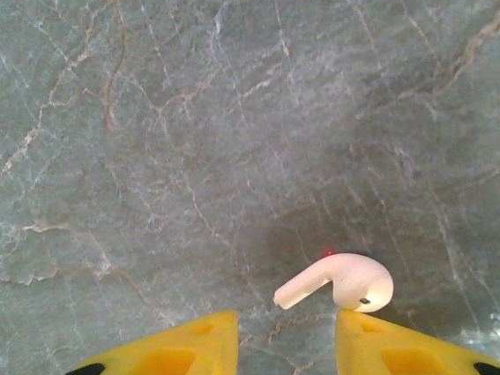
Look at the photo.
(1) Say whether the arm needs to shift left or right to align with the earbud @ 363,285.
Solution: Looks like right.
